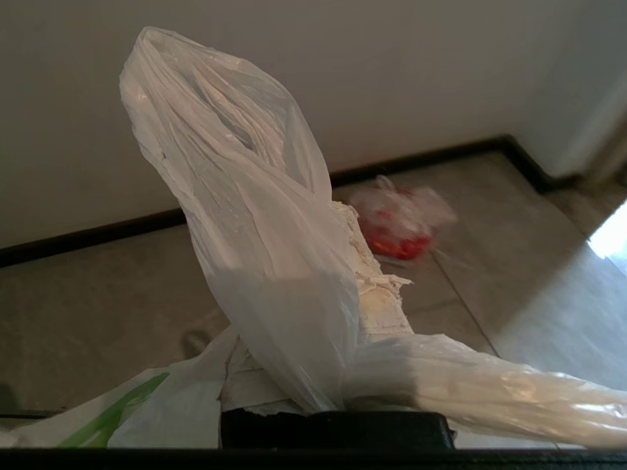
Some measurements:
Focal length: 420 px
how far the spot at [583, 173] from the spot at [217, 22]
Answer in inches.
They're about 39.9 in apart.
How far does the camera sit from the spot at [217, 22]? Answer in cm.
56.7 cm.
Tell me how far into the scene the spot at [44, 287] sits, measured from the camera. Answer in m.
Roughly 0.814 m.
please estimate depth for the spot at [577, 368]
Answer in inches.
The camera is 32.1 in from the spot at [577, 368].
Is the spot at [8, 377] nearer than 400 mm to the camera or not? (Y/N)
N
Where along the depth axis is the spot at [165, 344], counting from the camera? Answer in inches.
It's about 30.2 in away.
